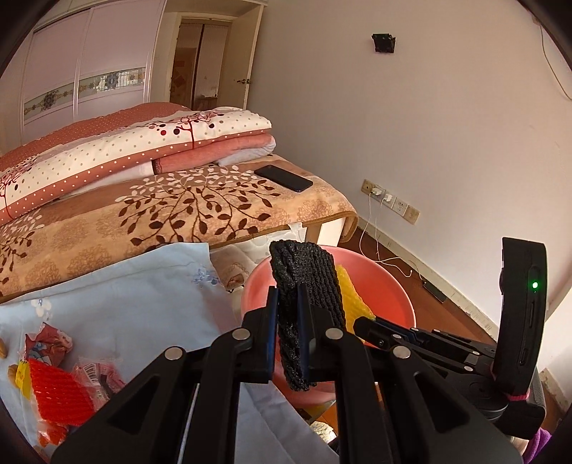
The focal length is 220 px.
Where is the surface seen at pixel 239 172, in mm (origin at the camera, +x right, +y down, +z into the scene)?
(-129, -170, 572)

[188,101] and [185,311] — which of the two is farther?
[188,101]

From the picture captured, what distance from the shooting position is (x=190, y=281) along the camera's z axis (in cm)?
27.7

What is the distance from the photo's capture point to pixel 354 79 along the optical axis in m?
1.143

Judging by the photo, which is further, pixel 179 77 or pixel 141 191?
pixel 179 77

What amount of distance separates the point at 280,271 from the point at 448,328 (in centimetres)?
113.2

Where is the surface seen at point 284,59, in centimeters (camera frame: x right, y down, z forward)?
(-2.5, -165.2, 157.4)

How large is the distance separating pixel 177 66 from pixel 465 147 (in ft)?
11.494

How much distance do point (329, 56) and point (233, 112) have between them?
127.3 centimetres

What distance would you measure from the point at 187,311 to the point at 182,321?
0.015 metres

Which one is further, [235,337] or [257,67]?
[257,67]

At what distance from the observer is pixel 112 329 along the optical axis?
192mm

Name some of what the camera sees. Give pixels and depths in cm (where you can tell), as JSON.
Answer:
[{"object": "black foam net sleeve", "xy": [307, 282]}, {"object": "leaf-patterned blanket", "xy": [186, 211], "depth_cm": 39.7}, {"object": "pink bin", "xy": [400, 296], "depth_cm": 27.2}, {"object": "yellow net", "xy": [352, 303]}, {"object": "light blue cloth", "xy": [125, 296], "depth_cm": 23.2}, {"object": "black phone", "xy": [284, 177], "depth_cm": 57.1}]

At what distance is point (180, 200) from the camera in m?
0.415

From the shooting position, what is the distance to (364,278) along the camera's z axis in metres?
0.330

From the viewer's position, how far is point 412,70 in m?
0.821

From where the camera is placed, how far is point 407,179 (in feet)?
3.582

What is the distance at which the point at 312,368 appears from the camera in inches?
2.58
